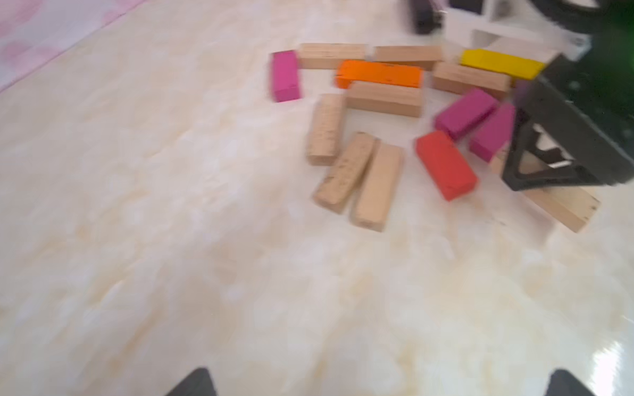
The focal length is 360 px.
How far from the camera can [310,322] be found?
0.263m

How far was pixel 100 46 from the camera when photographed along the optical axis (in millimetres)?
486

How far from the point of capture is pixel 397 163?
304 mm

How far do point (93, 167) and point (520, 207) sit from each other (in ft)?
1.287

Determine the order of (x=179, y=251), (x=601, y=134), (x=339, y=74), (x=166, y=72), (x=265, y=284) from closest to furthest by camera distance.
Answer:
(x=601, y=134) → (x=265, y=284) → (x=179, y=251) → (x=339, y=74) → (x=166, y=72)

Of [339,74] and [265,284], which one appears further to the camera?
[339,74]

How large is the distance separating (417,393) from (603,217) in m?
0.199

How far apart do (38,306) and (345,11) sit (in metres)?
0.412

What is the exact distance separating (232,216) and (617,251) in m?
0.312

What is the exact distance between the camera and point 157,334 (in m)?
0.282

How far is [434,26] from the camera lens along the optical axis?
15.14 inches

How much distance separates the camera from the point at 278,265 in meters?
0.291

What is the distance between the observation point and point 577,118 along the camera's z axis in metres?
0.145

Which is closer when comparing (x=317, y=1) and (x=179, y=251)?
(x=179, y=251)

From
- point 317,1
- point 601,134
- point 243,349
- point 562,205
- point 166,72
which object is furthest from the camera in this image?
point 317,1

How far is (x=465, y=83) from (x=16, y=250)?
417 millimetres

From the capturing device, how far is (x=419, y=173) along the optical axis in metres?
0.310

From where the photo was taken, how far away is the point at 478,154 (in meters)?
0.303

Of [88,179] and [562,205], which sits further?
[88,179]

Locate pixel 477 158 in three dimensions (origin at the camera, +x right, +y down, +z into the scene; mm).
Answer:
(147, -34, 306)

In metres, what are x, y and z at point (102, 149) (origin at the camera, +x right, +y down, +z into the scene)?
(-0.204, -0.046, 0.391)

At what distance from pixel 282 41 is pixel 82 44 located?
0.825 feet

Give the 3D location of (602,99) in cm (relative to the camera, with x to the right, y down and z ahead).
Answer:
(13.2, -4.3, 14.3)
